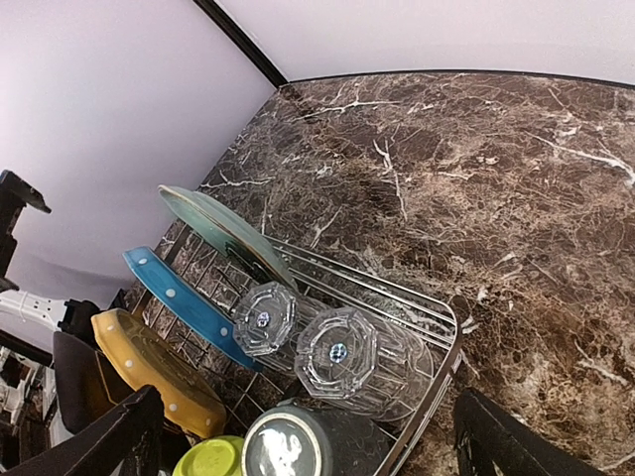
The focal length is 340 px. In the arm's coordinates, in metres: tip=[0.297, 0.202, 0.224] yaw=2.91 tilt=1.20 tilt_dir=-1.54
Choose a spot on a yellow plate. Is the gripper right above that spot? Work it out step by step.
Yellow plate: at (142, 357)
Spot straight below the gripper: (417, 430)
Error right in the picture ≈ -0.226 m
Error up in the picture ≈ 0.069 m
Picture right, in the arm's axes = (cos(yaw), sin(yaw)) = (cos(2.91), sin(2.91)) = (-0.973, 0.230)
Picture up, in the arm's axes = (-sin(yaw), cos(yaw)) = (-0.230, -0.973)
Move = error right × picture right + error up × picture up = -0.226 × (-0.973, 0.230) + 0.069 × (-0.230, -0.973) = (0.204, -0.119) m
Target = tip + move = (0.297, 0.202) + (0.204, -0.119) = (0.501, 0.083) m
Distance to move = √(0.204² + (-0.119)²) = 0.236 m
Lined up (within 0.02 m)? 0.236 ≥ 0.02, so no
